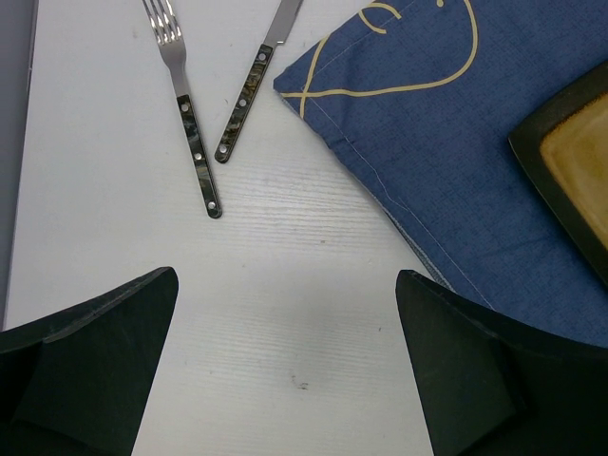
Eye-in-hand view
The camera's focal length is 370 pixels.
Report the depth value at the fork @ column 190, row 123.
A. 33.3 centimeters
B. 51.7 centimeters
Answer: A. 33.3 centimeters
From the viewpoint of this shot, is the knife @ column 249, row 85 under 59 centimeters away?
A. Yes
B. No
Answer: A. Yes
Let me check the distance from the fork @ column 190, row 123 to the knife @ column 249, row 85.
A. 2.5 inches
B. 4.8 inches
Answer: A. 2.5 inches
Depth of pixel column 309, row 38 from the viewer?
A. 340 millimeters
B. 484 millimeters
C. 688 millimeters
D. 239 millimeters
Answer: A. 340 millimeters
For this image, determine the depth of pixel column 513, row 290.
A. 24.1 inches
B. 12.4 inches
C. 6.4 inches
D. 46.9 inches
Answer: B. 12.4 inches
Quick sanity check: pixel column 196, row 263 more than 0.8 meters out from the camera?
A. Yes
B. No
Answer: B. No
